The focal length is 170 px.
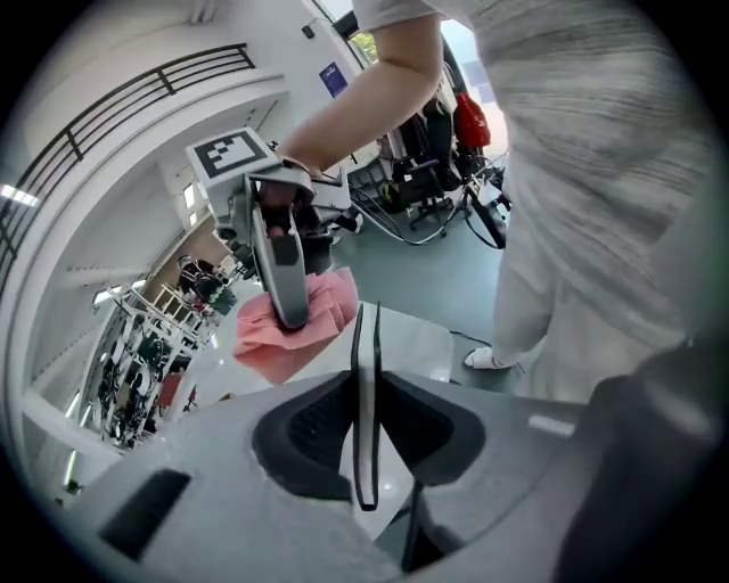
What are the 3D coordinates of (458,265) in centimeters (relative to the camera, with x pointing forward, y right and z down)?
(134.9, 79.3, -18.2)

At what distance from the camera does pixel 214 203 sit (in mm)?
115

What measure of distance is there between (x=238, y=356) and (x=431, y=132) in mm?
2047

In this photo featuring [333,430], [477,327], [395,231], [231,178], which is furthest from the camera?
[395,231]

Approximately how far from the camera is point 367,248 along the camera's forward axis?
2.150 metres

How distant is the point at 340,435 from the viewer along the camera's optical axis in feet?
0.269

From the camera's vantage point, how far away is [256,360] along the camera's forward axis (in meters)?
0.110

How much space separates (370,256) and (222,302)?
2.176 m

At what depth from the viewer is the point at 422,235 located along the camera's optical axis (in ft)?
5.987

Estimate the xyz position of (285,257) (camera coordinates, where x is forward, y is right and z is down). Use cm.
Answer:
(12.7, -6.2, -2.3)

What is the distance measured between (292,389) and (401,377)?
6.0 centimetres

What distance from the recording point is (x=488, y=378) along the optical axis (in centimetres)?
76.8

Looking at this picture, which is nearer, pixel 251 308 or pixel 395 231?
pixel 251 308

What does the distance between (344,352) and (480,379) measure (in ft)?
2.906

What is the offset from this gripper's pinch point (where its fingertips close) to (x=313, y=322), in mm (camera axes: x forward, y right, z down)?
(35, -52, -22)

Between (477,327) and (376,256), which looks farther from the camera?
(376,256)

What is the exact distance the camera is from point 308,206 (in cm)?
16.3

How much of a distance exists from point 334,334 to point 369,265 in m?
1.778

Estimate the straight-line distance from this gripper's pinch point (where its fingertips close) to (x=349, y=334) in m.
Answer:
0.296

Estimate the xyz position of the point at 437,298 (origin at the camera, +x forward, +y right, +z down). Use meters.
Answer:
(1.253, 0.558, 0.089)

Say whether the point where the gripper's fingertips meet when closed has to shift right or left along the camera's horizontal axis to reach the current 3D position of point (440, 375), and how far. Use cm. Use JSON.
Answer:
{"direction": "right", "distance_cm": 11.4}

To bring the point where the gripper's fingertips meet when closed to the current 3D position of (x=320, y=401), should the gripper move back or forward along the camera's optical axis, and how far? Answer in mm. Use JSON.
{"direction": "back", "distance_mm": 41}

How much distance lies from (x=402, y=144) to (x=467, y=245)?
1.427 metres

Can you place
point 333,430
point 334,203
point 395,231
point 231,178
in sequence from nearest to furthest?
point 333,430 < point 231,178 < point 334,203 < point 395,231

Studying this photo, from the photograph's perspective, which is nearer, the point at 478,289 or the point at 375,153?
the point at 478,289

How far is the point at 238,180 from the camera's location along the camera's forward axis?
0.346 ft

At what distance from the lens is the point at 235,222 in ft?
0.439
